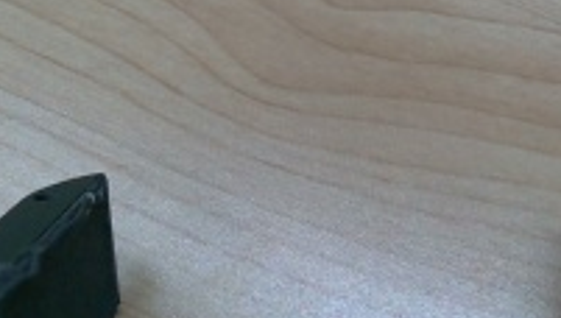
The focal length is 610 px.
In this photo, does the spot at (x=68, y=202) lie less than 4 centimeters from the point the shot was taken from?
no

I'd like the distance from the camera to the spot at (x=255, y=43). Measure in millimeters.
Maybe 130 millimeters.

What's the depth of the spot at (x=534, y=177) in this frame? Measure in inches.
That's 4.4 inches.

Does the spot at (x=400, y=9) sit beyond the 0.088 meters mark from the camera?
yes

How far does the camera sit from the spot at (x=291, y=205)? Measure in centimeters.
I'd say 11.1 centimeters.

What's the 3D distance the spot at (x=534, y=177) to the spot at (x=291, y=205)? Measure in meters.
~0.046 meters

